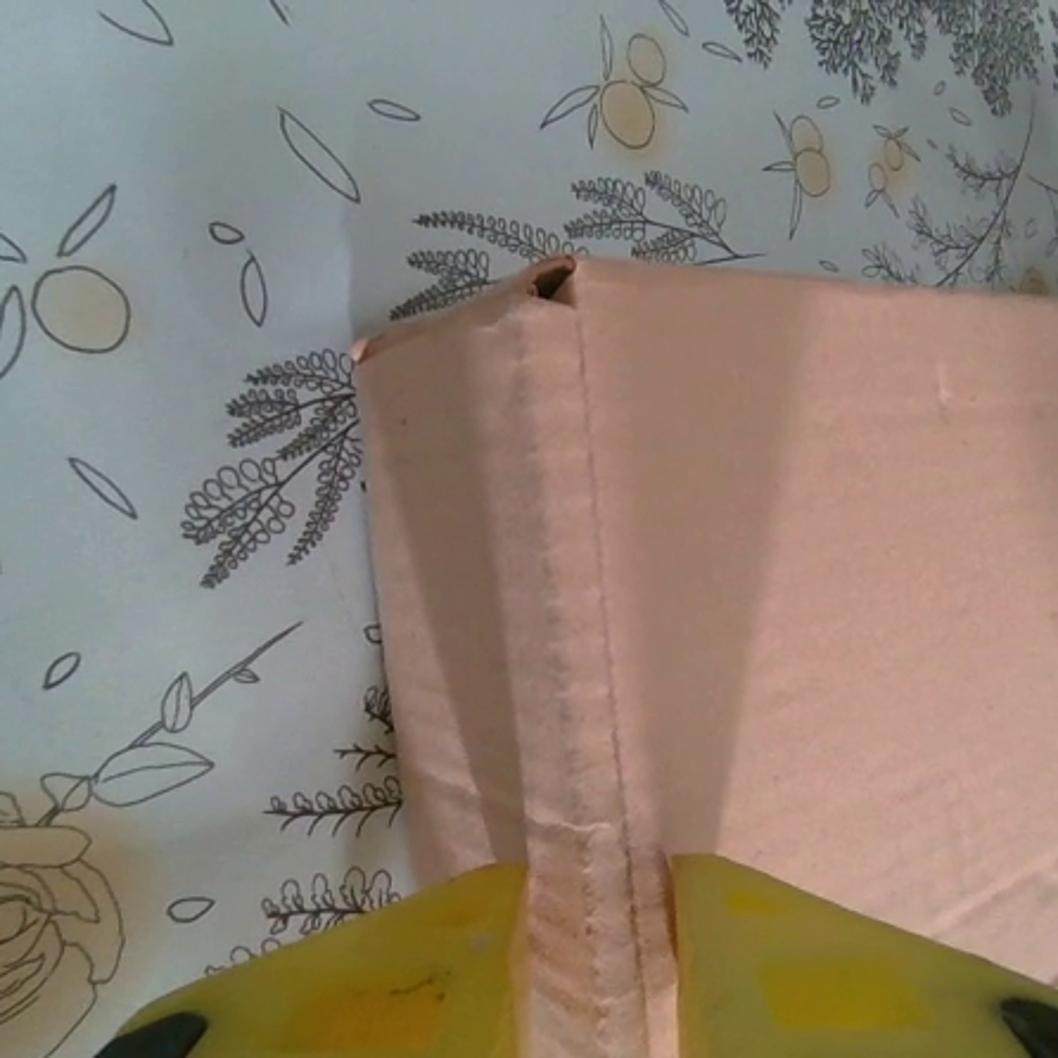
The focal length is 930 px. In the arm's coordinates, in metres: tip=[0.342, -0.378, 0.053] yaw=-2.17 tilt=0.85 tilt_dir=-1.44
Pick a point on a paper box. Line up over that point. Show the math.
Paper box: pixel (883, 594)
Going straight down, the gripper lands at: (600, 908)
Offset right in the image: about 0.040 m
Offset up in the image: about 0.032 m
Image right, in the arm's axes = (cos(yaw), sin(yaw)) = (cos(-2.17), sin(-2.17)) = (-0.564, -0.826)
Image up, in the arm's axes = (-sin(yaw), cos(yaw)) = (0.826, -0.564)
Move = offset right * image right + offset up * image up = 0.040 * (-0.564, -0.826) + 0.032 * (0.826, -0.564) = (0.004, -0.051) m
Target = tip + move = (0.342, -0.378) + (0.004, -0.051) = (0.346, -0.429) m
Length of the move = sqrt(0.004^2 + (-0.051)^2) = 0.051 m
Lined up to begin with (within 0.02 m)? 0.051 >= 0.02, so no
